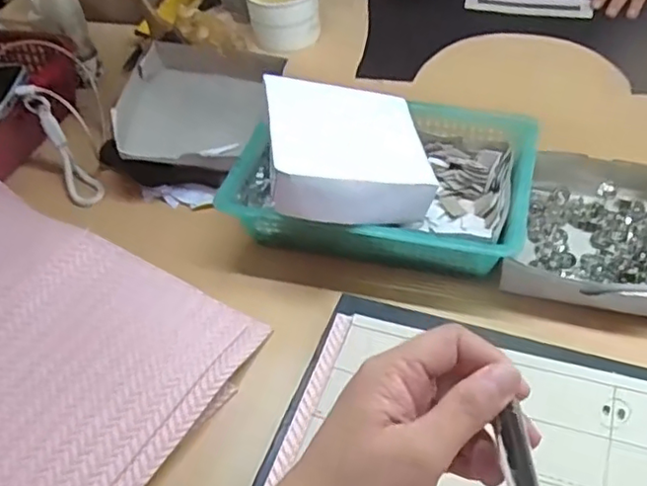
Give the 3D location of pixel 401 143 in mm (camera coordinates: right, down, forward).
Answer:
(65, -81, 516)

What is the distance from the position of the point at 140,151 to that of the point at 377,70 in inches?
11.46

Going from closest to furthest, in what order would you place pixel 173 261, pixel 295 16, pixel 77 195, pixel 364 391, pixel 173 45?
pixel 364 391, pixel 173 261, pixel 77 195, pixel 173 45, pixel 295 16

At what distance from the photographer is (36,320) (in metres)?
0.499

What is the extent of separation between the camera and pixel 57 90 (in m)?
0.660

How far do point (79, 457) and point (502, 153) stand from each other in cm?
41.2

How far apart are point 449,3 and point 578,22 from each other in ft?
0.532

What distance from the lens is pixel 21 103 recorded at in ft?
2.004

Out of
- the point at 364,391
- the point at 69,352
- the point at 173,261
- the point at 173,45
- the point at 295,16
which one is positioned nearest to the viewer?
the point at 364,391

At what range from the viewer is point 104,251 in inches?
21.54

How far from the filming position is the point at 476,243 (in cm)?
46.9

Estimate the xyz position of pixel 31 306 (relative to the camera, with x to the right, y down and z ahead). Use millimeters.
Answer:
(-232, 51, 508)

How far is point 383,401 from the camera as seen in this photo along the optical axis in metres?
0.260

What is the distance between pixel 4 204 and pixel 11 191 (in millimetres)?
23

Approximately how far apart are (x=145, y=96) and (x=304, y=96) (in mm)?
193

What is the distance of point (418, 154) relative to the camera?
0.510 meters

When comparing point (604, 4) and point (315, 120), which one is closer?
point (315, 120)

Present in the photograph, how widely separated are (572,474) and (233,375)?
0.242 metres

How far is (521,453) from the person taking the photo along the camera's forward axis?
0.868ft

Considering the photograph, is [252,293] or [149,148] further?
[149,148]

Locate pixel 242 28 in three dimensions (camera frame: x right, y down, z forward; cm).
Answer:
(-10.0, -26.4, 79.5)

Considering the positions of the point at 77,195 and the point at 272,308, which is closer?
the point at 272,308

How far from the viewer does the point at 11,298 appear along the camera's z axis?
1.683ft
